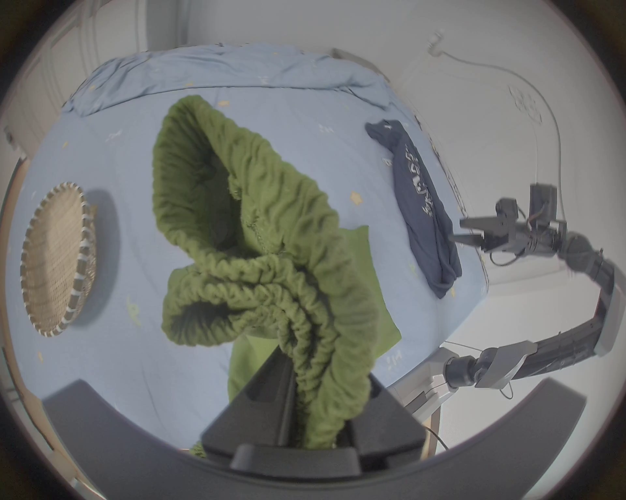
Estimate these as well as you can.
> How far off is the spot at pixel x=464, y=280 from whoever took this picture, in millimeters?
493 millimeters
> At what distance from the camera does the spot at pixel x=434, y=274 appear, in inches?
16.6 inches
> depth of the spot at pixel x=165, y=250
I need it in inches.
9.0 inches
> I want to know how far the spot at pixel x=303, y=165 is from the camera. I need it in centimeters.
36.6 centimeters
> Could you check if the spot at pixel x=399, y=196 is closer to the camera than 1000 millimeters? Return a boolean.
true
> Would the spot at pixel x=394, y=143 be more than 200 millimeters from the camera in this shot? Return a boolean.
true
